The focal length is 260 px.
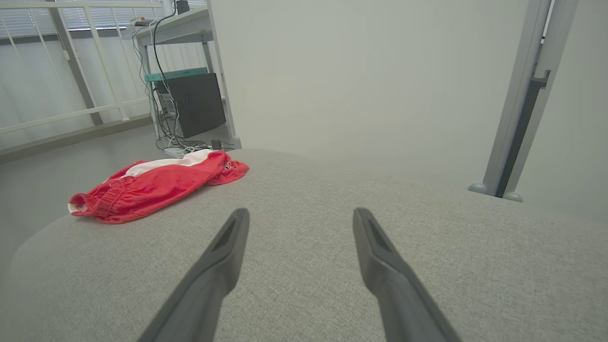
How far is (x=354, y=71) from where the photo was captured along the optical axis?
2.401 ft

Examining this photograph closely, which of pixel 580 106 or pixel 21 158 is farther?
pixel 21 158

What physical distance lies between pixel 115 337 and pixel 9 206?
1844 mm

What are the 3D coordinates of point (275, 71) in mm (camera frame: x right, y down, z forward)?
(-98, -339, 903)

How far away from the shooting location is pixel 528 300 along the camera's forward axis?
0.187 meters

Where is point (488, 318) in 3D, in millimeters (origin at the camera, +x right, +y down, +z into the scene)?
(133, 106, 176)

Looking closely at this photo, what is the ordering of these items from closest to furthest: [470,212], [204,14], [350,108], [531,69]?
[470,212]
[531,69]
[350,108]
[204,14]

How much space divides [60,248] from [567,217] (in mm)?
641

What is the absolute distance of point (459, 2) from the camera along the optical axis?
1.777ft

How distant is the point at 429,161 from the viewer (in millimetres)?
689

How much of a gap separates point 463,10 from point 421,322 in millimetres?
672

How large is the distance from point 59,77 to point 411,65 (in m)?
2.955

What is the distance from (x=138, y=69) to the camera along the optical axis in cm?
263.5

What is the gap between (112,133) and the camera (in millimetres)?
2529

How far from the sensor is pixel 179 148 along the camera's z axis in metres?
1.864

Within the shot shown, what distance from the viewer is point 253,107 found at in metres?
1.039

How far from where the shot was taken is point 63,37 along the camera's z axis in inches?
85.15

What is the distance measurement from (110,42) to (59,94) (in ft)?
2.200

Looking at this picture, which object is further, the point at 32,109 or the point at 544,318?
the point at 32,109

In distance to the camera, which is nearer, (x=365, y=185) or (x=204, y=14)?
(x=365, y=185)

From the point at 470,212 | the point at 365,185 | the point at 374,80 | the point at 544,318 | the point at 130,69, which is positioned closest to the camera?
the point at 544,318

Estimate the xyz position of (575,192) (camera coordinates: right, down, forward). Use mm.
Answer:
(550, 42, 510)

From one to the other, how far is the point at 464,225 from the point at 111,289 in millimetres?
377
